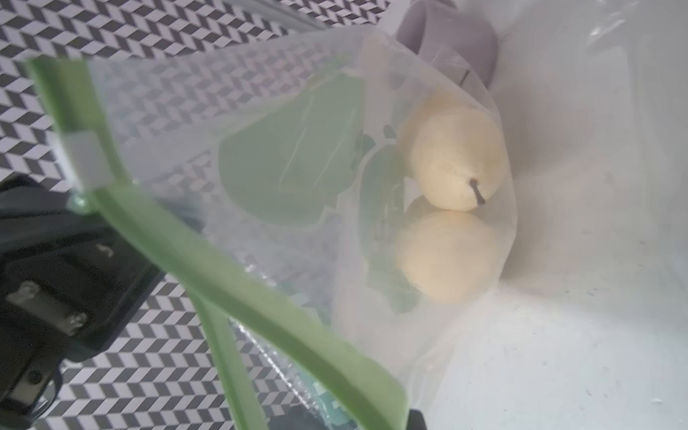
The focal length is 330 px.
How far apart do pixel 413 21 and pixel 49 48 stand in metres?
0.646

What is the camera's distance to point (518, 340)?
24.7 cm

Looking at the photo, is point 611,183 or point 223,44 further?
point 223,44

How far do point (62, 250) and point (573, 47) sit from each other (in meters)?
0.329

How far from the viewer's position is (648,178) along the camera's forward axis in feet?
0.596

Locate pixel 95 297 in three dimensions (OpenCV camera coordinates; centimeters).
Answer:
(-11.2, 3.5, 16.0)

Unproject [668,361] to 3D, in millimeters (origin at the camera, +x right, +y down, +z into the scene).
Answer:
(175, 73, 161)

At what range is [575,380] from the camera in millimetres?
204

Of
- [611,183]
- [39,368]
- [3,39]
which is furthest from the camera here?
[3,39]

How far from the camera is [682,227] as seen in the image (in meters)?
0.164

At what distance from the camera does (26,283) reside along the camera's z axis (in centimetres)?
14.9

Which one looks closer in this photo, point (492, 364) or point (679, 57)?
point (679, 57)

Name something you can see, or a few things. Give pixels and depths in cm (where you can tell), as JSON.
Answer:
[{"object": "pear", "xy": [453, 153], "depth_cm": 21.0}, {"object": "green zip strip", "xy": [294, 333]}]

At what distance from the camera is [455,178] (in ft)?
0.697

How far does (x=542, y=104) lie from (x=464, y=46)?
0.096 meters

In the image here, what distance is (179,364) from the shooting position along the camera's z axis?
650mm

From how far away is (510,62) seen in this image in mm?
293
